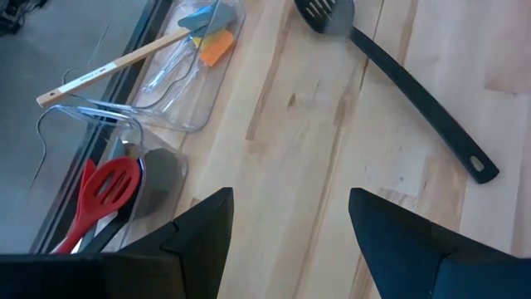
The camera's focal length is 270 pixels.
Distance from the claw tips to the red spoon at pixel 108,190 is estimated at 30.6 cm.
Depth-wise, along the approach, the handle at pixel 478,164 lies in front of the fingers by 16.2 cm.
The handle at pixel 478,164 lies to the gripper's right.
